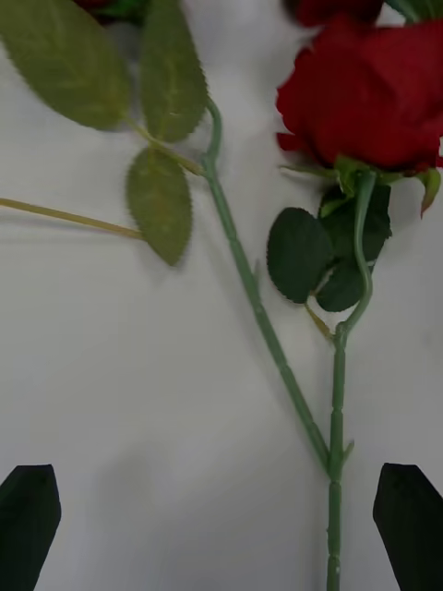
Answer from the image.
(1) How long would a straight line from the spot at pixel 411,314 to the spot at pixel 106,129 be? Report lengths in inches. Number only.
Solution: 7.8
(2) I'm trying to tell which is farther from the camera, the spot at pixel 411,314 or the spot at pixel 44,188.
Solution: spot at pixel 411,314
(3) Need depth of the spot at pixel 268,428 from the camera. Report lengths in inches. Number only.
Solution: 7.0
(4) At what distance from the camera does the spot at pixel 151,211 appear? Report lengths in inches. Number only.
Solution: 6.9
